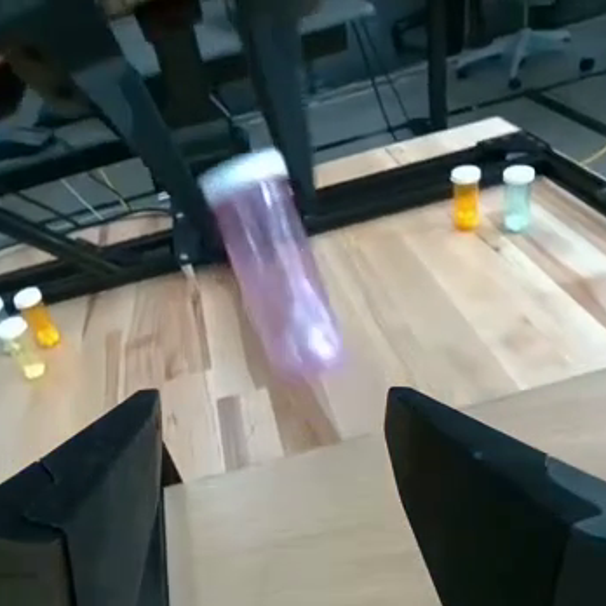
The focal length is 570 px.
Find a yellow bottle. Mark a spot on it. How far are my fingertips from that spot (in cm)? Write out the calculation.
Where the fingertips would meet: at (283, 409), depth ~ 10.9 cm
Yellow bottle: at (467, 173), depth ~ 56.3 cm
Forward = object depth - fingertip depth = 56.3 - 10.9 = 45.4 cm
Right of the fingertips ~ 22.9 cm
Down from the fingertips ~ -15.9 cm
Total distance = sqrt(forward**2 + right**2 + down**2) = sqrt(45.4**2 + 22.9**2 + (-15.9)**2) = 53.3 cm
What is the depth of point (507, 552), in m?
0.068
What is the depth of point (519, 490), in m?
0.066
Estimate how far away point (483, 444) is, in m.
0.079
